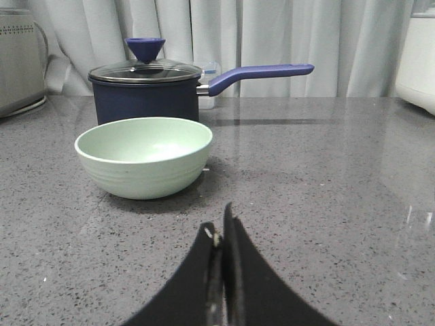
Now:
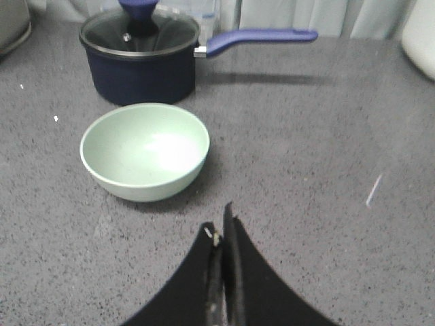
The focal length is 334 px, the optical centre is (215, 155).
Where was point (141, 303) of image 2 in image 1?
[130, 294]
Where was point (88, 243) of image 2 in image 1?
[72, 240]
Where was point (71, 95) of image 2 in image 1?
[74, 136]
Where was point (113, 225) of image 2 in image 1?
[103, 224]
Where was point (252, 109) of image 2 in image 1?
[257, 140]
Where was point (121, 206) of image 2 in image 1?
[114, 209]
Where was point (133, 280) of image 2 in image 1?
[122, 270]
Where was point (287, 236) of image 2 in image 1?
[309, 228]
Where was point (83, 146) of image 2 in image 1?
[78, 142]
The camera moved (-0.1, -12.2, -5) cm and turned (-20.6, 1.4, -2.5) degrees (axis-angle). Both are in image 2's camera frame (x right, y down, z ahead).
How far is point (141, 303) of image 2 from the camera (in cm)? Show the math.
In image 1: (130, 294)
Lens distortion: small
Without the rotation = (130, 294) rotated by (20.6, -1.4, 2.5) degrees = (125, 163)
Shift in y = 163 - 303 = -140 px
Pixels from centre = 163 - 155 = 8 px
Depth = (focal length · move down - pixels from centre · move ahead) / shift = (334 · (-12.2) - 8 · (-5)) / (-140) = (-4074.8 - (-40)) / (-140) = -4034.8 / (-140) = 28.8 cm
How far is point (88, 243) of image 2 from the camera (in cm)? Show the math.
In image 1: (72, 240)
Lens distortion: small
Without the rotation = (72, 240) rotated by (20.6, -1.4, 2.5) degrees = (65, 112)
Shift in y = 112 - 243 = -131 px
Pixels from centre = 112 - 155 = -43 px
Depth = (focal length · move down - pixels from centre · move ahead) / shift = (334 · (-12.2) - (-43) · (-5)) / (-131) = (-4074.8 - 215) / (-131) = -4289.8 / (-131) = 32.7 cm
